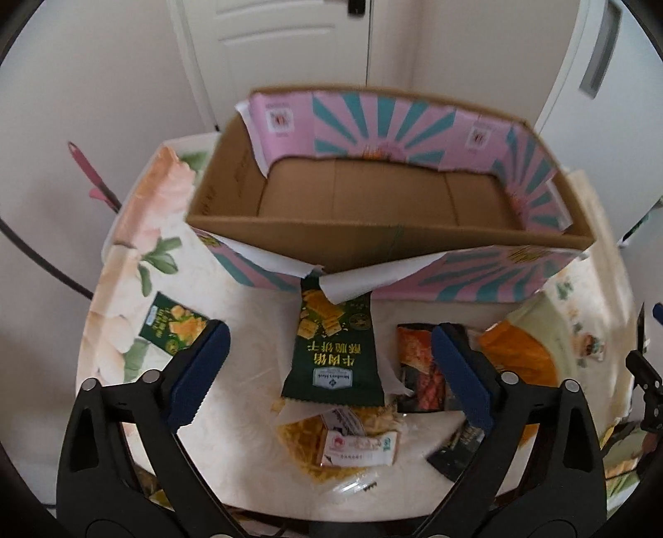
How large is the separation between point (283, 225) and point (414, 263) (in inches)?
2.78

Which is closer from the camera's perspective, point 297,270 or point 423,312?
point 297,270

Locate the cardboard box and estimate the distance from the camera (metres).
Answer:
(385, 198), 0.257 metres

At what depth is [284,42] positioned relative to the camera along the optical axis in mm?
715

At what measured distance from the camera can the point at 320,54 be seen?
0.771 m

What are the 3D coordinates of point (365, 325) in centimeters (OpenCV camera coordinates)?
(2.0, 4.2, 14.4)

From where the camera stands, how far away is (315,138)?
255mm

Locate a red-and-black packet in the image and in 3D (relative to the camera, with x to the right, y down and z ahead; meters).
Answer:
(418, 364), at (0.063, 0.081, 0.165)

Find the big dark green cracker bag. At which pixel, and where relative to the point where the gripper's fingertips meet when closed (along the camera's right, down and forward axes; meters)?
[333, 352], offset (0.001, 0.019, -0.001)

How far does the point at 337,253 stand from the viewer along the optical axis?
0.146m

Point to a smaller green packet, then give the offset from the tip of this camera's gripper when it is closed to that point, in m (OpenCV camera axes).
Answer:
(173, 329), offset (-0.138, 0.032, 0.055)

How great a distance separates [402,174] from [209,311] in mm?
246

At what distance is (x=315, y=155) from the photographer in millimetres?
275

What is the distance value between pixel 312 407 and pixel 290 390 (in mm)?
26

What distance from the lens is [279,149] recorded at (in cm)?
26.7

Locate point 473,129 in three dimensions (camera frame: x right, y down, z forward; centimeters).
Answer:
(15.3, -13.3, 22.0)

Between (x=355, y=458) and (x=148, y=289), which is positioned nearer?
(x=355, y=458)

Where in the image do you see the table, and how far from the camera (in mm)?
(249, 397), 169 mm

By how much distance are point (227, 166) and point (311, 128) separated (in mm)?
110

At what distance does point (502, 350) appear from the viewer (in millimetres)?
149

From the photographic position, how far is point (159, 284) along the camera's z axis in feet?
0.711

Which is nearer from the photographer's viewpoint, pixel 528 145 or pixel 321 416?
pixel 321 416
